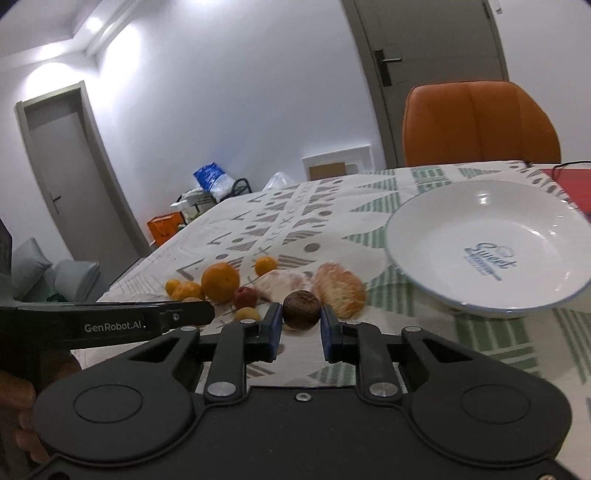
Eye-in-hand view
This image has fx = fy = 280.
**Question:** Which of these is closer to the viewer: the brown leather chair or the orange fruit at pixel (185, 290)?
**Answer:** the orange fruit

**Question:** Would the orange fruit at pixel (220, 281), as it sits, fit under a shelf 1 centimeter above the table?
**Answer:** no

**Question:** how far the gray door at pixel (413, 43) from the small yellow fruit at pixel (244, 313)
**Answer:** 167.5 centimeters

